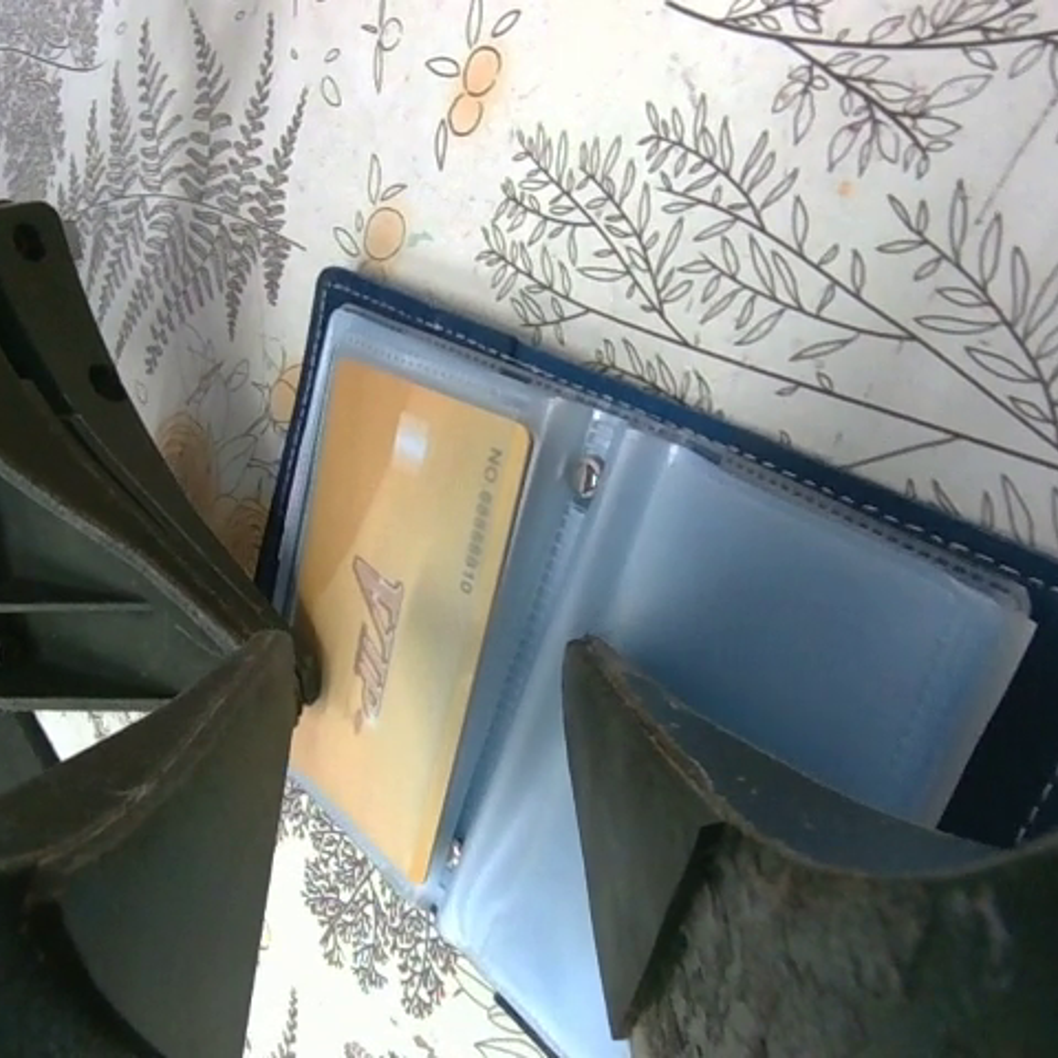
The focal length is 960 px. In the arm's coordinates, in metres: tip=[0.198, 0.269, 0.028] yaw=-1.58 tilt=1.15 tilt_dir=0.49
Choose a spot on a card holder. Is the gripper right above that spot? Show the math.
Card holder: at (926, 662)
Spot straight below the gripper: (483, 653)
Gap right in the picture: about 0.068 m
Gap up in the picture: about 0.002 m
Picture right, in the arm's axes = (cos(yaw), sin(yaw)) = (cos(-1.58), sin(-1.58)) = (-0.009, -1.000)
Picture up, in the arm's axes = (-sin(yaw), cos(yaw)) = (1.000, -0.009)
Move = gap right * picture right + gap up * picture up = 0.068 * (-0.009, -1.000) + 0.002 * (1.000, -0.009) = (0.001, -0.068) m
New position = tip + move = (0.198, 0.269) + (0.001, -0.068) = (0.199, 0.201) m
Distance to move = sqrt(0.001^2 + (-0.068)^2) = 0.068 m
Lined up (within 0.02 m)? 0.068 >= 0.02, so no
